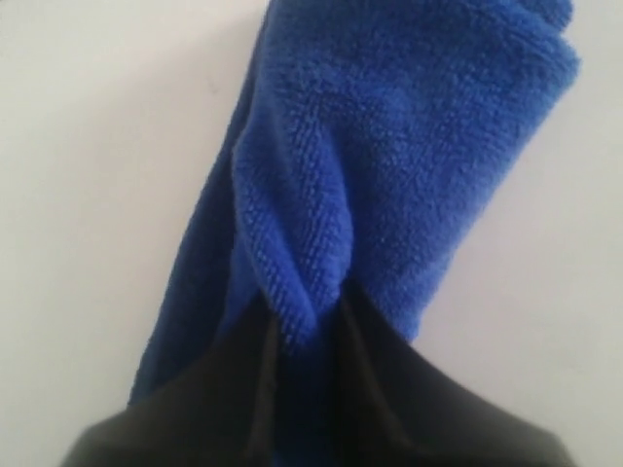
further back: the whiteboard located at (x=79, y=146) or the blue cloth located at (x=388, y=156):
The whiteboard
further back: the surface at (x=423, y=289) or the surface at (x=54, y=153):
The surface at (x=54, y=153)
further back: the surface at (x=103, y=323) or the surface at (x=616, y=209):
The surface at (x=103, y=323)
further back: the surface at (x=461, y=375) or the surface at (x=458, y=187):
The surface at (x=461, y=375)
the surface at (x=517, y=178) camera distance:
13.8 centimetres
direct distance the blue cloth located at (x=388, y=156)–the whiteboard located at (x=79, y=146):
11.5 centimetres
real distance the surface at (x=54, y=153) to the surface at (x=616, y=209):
18.1 centimetres
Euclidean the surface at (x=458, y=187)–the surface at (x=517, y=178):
3.0 centimetres
